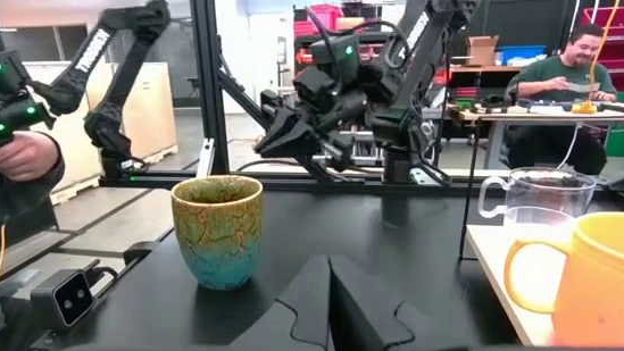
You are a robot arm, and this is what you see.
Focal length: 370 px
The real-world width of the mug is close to 9 cm.
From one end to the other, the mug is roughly 13 cm.
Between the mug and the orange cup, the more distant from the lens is the mug.
